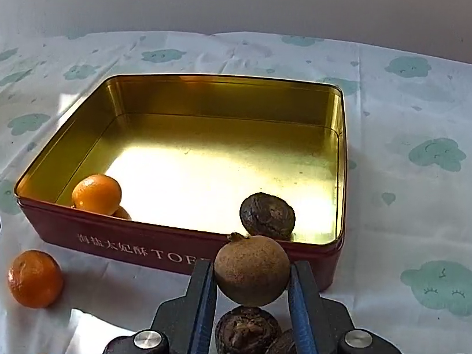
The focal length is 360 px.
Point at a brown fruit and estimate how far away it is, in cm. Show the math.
Position in the image: (251, 267)
Endpoints: (214, 270), (289, 272)
Apparent size = √((289 − 214)² + (272 − 270)²) = 75 px
Real size ≈ 2.4 cm
Depth = focal length × real size / apparent size = 360 × 2.4 / 75 = 11.5 cm
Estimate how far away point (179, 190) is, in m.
0.29
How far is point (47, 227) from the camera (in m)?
0.23
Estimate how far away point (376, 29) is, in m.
0.56
